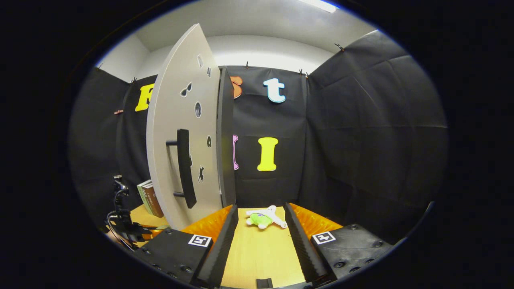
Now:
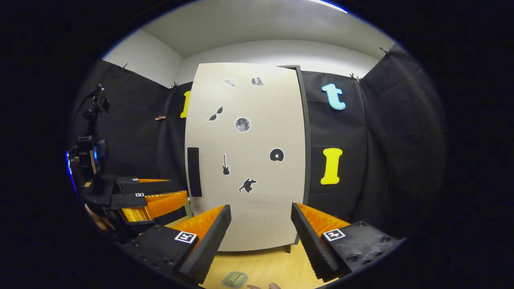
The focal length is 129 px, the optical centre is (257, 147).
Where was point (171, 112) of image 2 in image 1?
[128, 106]
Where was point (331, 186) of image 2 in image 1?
[268, 173]
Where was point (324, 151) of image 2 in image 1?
[259, 140]
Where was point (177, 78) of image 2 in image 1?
[138, 73]
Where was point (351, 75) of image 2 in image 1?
[300, 71]
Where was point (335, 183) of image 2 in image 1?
[272, 170]
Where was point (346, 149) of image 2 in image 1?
[282, 139]
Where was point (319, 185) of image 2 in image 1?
[256, 171]
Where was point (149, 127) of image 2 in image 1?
[109, 121]
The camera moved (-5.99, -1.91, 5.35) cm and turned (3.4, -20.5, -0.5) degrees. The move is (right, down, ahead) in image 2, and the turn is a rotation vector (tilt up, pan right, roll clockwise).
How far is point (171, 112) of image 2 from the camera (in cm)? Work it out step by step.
In image 1: (128, 106)
Lens distortion: too large to triangulate
Depth ≈ 83.8 cm
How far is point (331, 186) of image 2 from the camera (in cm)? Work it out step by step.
In image 1: (268, 173)
Lens distortion: too large to triangulate
Depth ≈ 45.9 cm
